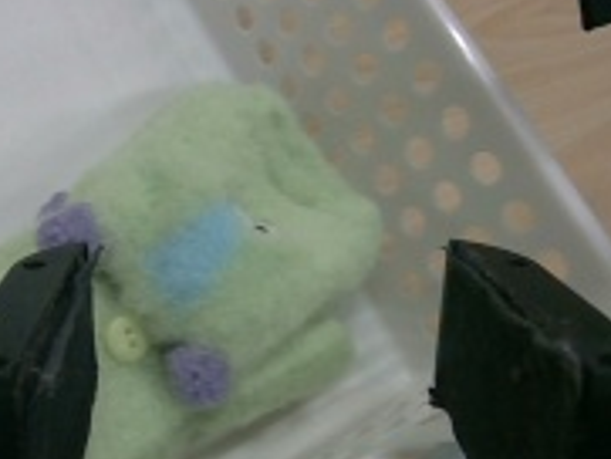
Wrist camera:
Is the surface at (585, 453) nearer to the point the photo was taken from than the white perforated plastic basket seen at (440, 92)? Yes.
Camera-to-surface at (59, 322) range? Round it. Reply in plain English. 8 cm.
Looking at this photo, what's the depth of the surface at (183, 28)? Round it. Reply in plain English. I'd say 27 cm.
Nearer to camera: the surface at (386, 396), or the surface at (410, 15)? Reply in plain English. The surface at (410, 15), I think.
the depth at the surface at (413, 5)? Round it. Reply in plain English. I'd say 20 cm.
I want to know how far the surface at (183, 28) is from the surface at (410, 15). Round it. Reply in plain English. The distance is about 10 cm.
